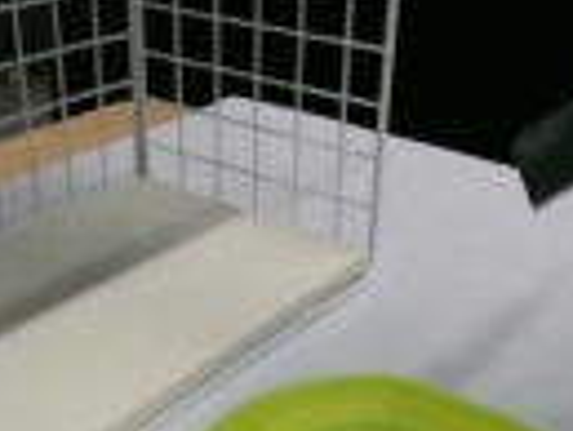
Hey, which is nearer the camera, the spot at pixel 441,242 or the spot at pixel 424,148?
A. the spot at pixel 424,148
B. the spot at pixel 441,242
B.
Find the distance between the spot at pixel 91,179 and the camera.
A. 1045 mm
B. 3740 mm
C. 553 mm
D. 1977 mm
C.
Quick one: depth of the spot at pixel 202,264?
A. 321 mm
B. 153 mm
C. 221 mm
D. 466 mm
D.
Guess how far the spot at pixel 455,157 is from the lens.
A. 664 mm
B. 1161 mm
C. 2031 mm
A.
For this photo, is the spot at pixel 188,317 or the spot at pixel 299,251 closer to the camera?
A. the spot at pixel 188,317
B. the spot at pixel 299,251
A.
